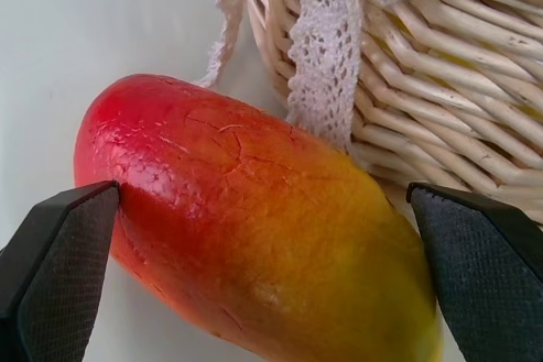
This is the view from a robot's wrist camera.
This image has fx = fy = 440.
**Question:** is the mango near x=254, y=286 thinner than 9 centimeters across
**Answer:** Yes.

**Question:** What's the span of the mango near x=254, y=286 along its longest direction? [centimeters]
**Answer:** Roughly 9.4 centimeters.

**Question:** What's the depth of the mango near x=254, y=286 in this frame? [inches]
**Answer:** Roughly 3.3 inches.

